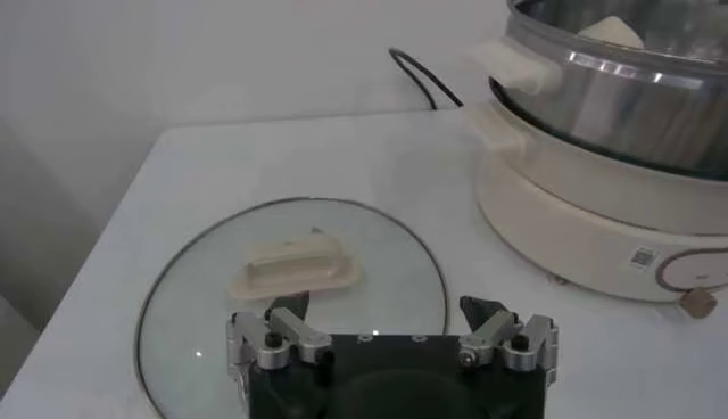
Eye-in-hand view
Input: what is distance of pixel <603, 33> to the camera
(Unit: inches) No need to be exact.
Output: approximately 15 in
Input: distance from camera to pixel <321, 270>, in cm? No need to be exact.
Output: approximately 34 cm
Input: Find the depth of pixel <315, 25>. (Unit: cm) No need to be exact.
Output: approximately 55 cm
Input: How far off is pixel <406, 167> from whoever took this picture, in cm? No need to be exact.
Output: approximately 54 cm
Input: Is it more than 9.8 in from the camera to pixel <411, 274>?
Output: yes
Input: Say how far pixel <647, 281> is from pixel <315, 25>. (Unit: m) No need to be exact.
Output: approximately 0.52 m
